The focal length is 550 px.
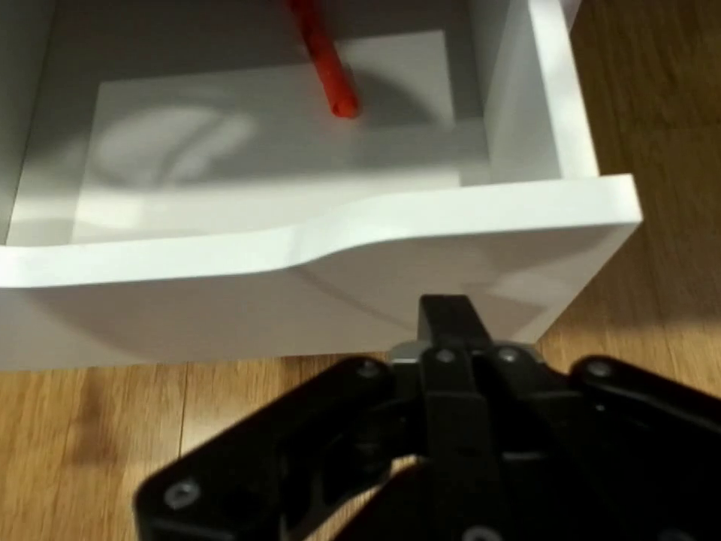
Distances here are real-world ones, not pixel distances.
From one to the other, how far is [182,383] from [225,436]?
1.909 ft

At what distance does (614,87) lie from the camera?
0.747 meters

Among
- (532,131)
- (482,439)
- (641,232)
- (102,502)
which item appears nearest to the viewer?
(482,439)

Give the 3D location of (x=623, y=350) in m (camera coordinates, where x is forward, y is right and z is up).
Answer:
(0.616, 0.290, -0.089)

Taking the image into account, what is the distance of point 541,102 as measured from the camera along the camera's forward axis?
0.666ft

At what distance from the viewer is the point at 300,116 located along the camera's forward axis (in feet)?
1.127

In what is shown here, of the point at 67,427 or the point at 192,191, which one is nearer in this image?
the point at 192,191

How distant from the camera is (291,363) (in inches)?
25.13

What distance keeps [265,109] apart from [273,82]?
0.021 meters

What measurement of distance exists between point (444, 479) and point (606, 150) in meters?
0.722

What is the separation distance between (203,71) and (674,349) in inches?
21.92

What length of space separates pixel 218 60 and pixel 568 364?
475mm

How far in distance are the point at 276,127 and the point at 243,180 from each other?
4.1 cm

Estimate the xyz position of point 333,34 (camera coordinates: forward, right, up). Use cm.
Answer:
(36.4, -1.8, 15.6)

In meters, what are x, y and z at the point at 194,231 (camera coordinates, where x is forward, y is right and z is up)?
(0.320, -0.097, 0.023)

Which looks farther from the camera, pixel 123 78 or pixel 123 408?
pixel 123 408

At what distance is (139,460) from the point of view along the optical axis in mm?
612

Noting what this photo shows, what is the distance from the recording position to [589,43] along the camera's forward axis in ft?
2.545

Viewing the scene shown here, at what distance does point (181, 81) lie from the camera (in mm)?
361

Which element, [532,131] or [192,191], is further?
[192,191]

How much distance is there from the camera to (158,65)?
36.7cm

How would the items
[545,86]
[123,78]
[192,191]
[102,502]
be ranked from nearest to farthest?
1. [545,86]
2. [192,191]
3. [123,78]
4. [102,502]

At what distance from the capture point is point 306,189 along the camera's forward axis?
0.325 metres
